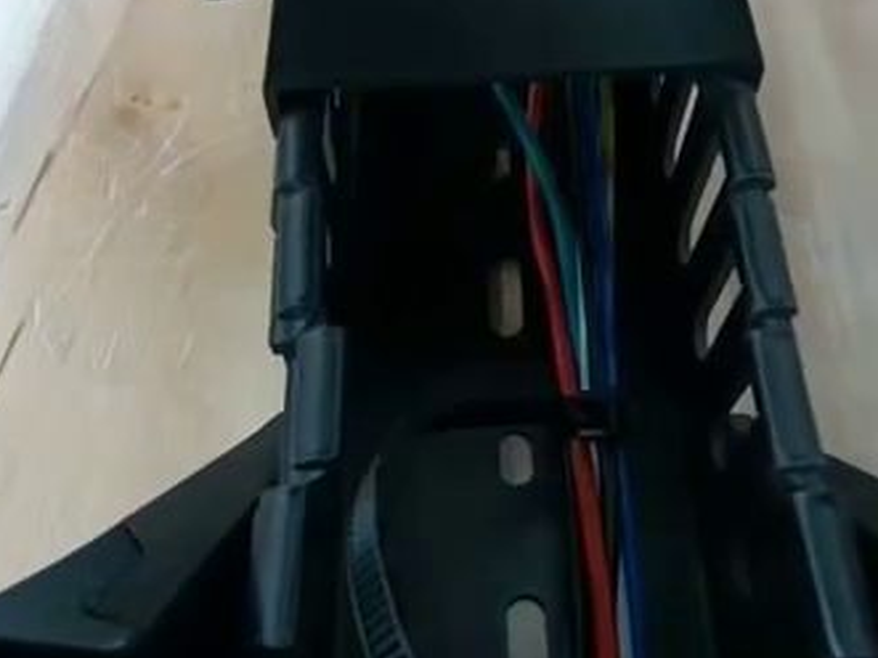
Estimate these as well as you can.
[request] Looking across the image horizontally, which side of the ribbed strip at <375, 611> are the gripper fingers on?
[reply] Right
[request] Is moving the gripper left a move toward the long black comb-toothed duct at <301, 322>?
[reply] Yep
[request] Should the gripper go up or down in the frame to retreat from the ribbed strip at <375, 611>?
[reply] Up
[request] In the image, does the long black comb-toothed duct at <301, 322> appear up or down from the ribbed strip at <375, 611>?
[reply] Up
